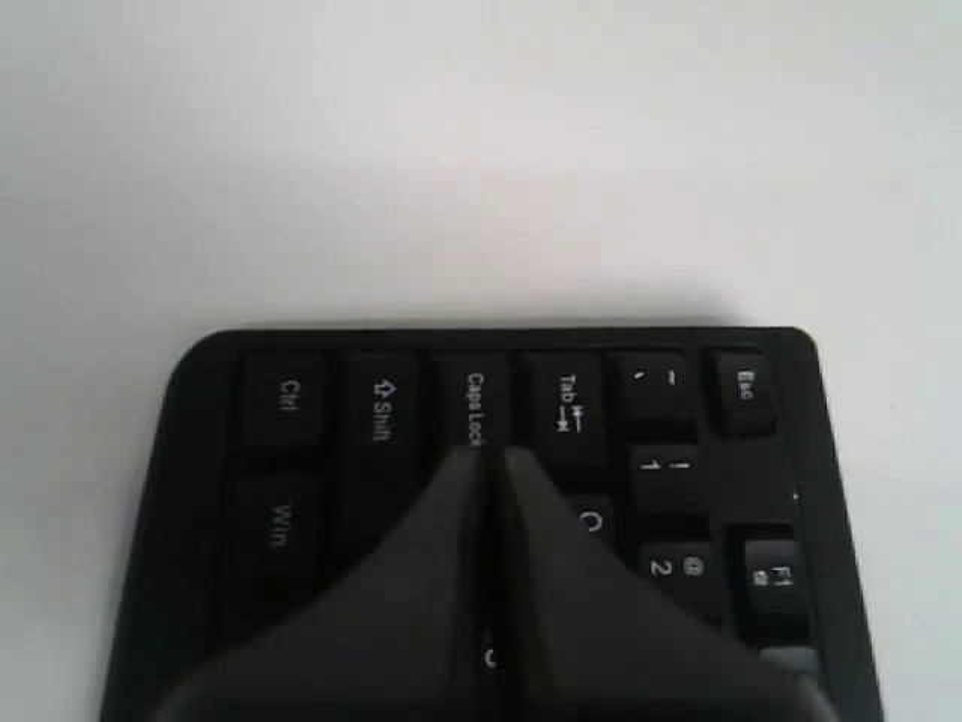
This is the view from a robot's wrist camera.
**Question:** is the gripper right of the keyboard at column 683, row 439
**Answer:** Nope.

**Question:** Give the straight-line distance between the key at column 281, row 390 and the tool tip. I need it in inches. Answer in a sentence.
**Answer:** Distance from the claw tips to the key at column 281, row 390 is estimated at 2.1 inches.

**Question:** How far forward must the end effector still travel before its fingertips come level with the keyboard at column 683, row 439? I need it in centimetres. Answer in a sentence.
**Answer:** The forward offset of the keyboard at column 683, row 439 from the gripper's fingertips along the tool axis is 3.3 centimetres.

